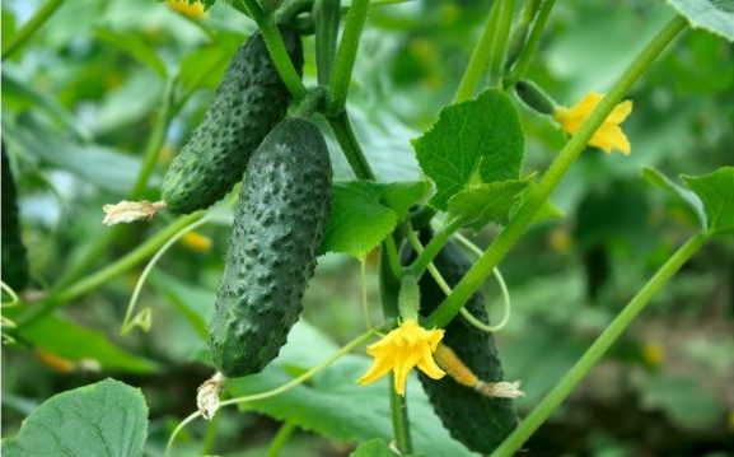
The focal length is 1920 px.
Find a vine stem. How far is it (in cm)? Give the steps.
Position in the image: (552, 177)
Edge pixels: (435, 325), (679, 17)
Size in the image = √((679 - 435)² + (325 - 17)²) = 393 px
Physical size ≈ 15.5 cm
Depth = focal length · physical size / size in the image = 1920 · 15.5 / 393 = 75.7 cm
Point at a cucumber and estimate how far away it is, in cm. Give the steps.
Position in the image: (270, 248)
Edge pixels: (237, 376), (305, 121)
Size in the image = √((305 - 237)² + (376 - 121)²) = 264 px
Physical size ≈ 9.9 cm
Depth = focal length · physical size / size in the image = 1920 · 9.9 / 264 = 72.0 cm
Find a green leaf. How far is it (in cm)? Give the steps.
Position in the image: (83, 345)
Edge pixels: (23, 326), (157, 369)
Size in the image = √((157 - 23)² + (369 - 326)²) = 141 px
Physical size ≈ 7.9 cm
Depth = focal length · physical size / size in the image = 1920 · 7.9 / 141 = 107.6 cm
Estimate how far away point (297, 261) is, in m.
0.718
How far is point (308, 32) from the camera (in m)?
0.776
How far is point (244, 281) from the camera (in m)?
0.715
